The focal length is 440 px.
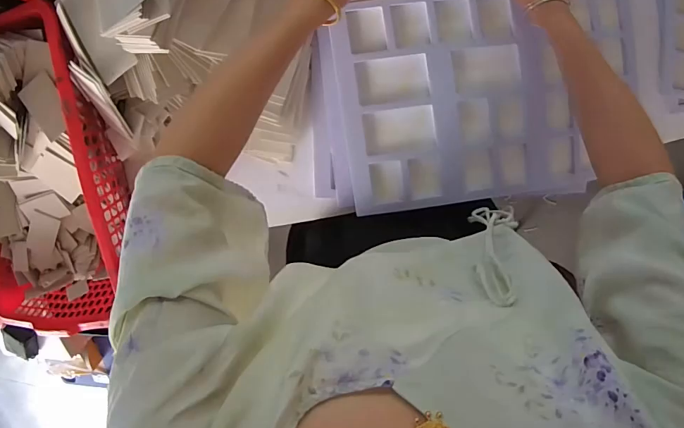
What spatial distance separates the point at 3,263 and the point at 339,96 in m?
0.701

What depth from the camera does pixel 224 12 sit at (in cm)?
47.4

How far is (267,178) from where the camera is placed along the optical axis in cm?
65.3

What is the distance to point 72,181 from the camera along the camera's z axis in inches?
23.07

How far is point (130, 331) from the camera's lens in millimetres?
247

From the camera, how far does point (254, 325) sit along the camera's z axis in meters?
0.293

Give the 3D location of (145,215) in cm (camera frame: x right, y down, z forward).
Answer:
(-14.1, 0.5, 29.1)

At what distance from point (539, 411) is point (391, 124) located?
15.74 inches

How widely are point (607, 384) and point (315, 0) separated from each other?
1.379 feet

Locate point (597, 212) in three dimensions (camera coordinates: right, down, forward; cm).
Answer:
(23.7, 0.6, 35.5)

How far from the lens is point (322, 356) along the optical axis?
0.874ft

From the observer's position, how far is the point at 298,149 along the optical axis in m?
0.618

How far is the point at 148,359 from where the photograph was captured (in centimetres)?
23.4

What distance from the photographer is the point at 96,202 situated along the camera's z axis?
0.507m

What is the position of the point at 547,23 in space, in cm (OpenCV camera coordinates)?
(22.5, -19.9, 39.9)

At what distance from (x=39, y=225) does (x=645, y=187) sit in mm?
834
